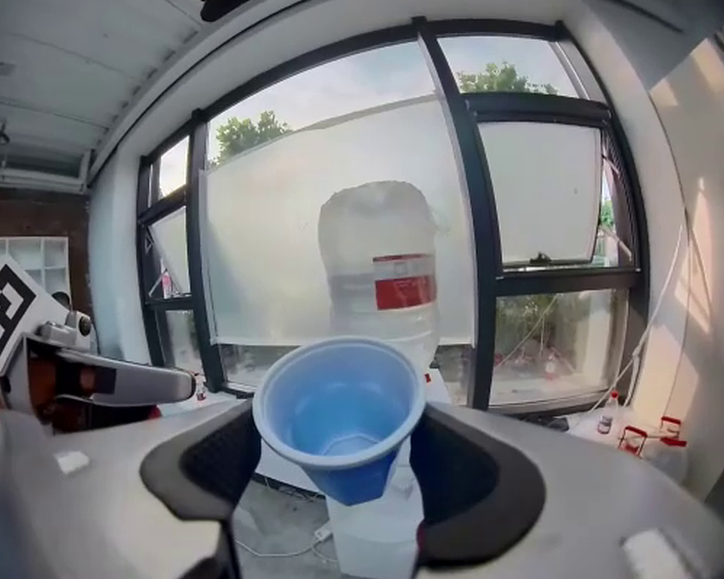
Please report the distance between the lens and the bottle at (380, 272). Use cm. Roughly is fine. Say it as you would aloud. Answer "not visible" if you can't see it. forty centimetres
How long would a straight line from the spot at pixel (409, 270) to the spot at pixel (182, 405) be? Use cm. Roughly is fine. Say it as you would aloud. one hundred sixty-one centimetres
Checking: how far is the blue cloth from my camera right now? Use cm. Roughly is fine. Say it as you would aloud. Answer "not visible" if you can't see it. not visible
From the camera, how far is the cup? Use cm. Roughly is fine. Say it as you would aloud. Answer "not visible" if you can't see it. eleven centimetres
